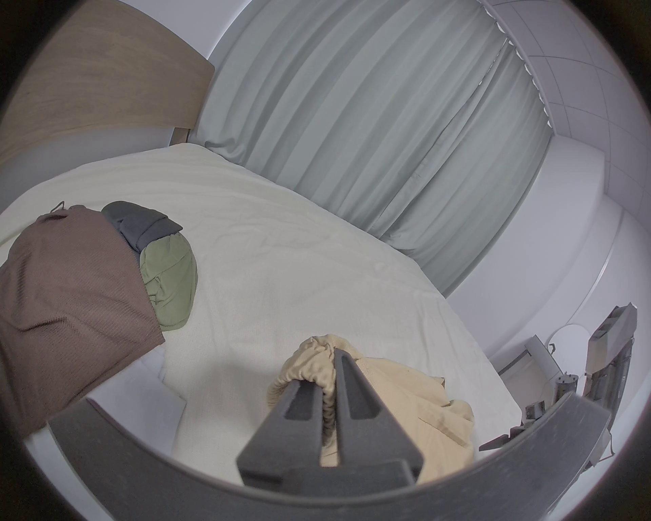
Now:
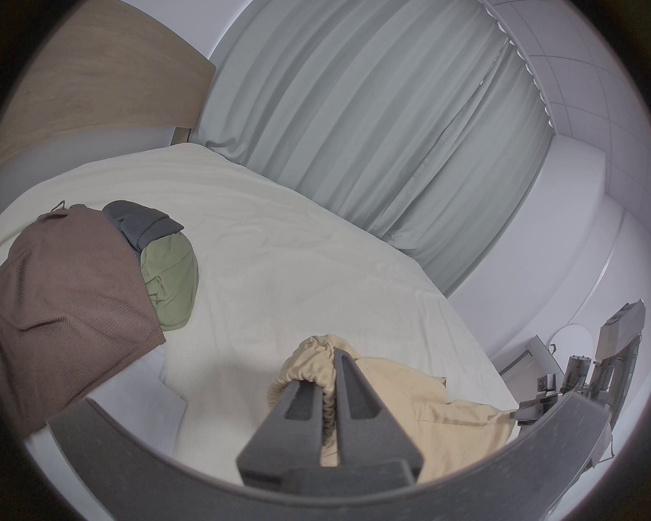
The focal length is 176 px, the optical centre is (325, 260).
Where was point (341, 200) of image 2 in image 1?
[340, 200]
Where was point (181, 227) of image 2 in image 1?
[180, 228]
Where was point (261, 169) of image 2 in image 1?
[260, 169]
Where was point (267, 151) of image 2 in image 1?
[266, 151]
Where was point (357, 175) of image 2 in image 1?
[356, 175]
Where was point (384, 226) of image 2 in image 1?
[383, 226]
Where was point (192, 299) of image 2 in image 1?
[190, 299]
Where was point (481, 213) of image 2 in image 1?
[480, 213]
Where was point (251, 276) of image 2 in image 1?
[250, 276]
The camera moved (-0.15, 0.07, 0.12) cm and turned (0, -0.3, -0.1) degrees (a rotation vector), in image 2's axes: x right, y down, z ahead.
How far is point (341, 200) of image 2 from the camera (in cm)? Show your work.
Same point in image 1: (340, 200)
Lens distortion: small
Without the rotation = (340, 200) rotated by (0, 0.3, 0.1) degrees = (341, 200)
Shift in x = 341 - 341 = 0 px, too small to triangulate
Depth ≈ 116.2 cm
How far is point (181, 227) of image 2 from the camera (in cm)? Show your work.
Same point in image 1: (180, 228)
Lens distortion: too large to triangulate
Depth ≈ 25.9 cm
